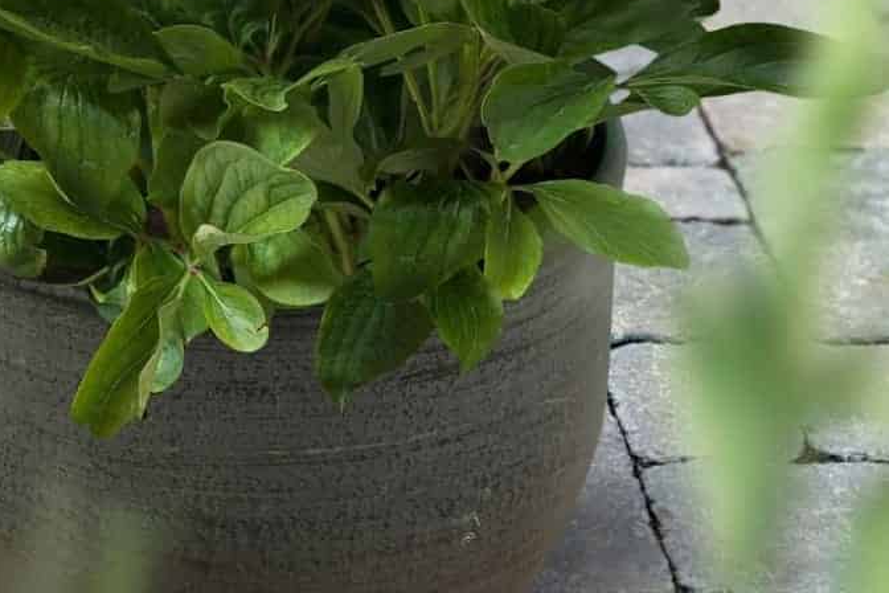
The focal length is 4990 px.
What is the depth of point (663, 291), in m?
2.45
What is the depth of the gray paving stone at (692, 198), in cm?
256.9
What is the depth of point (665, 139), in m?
2.66
